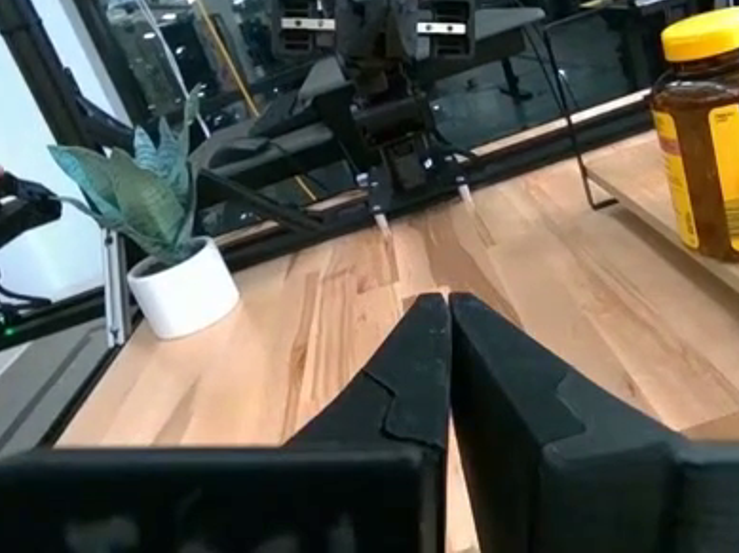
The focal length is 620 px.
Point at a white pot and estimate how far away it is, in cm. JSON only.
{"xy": [187, 295], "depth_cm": 63.2}
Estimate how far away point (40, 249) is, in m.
2.610
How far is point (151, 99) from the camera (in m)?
3.733
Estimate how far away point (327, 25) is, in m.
0.566
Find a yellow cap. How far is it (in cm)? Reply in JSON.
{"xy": [711, 33], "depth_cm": 32.0}
